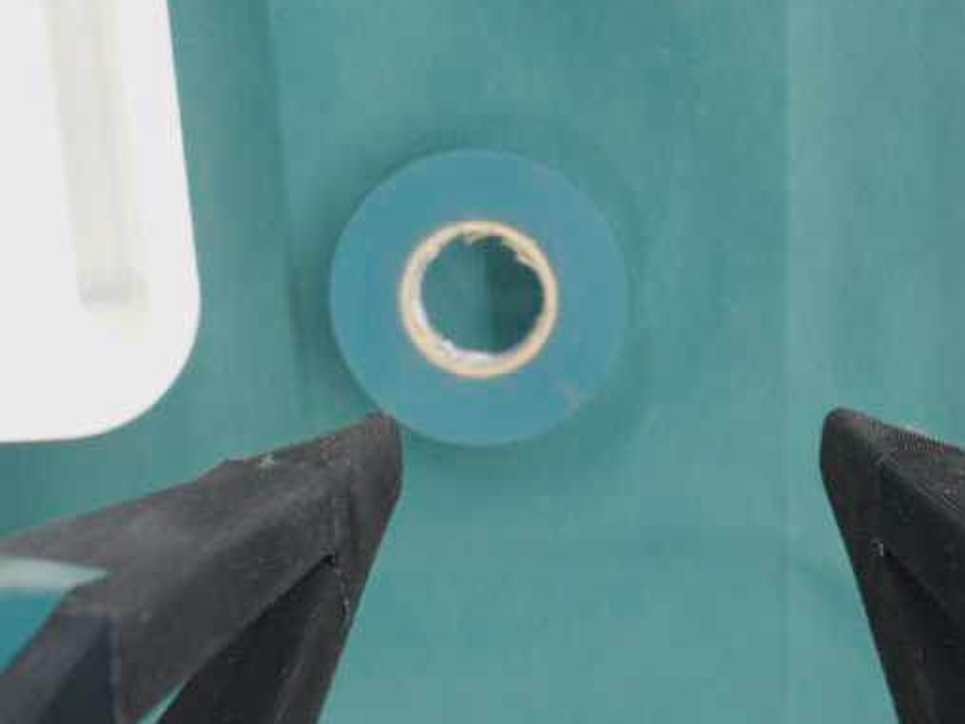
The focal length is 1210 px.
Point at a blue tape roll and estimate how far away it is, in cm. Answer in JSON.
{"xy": [471, 185], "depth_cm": 28.8}
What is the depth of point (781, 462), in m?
0.318
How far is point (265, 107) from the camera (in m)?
0.300
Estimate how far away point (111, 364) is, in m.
0.277
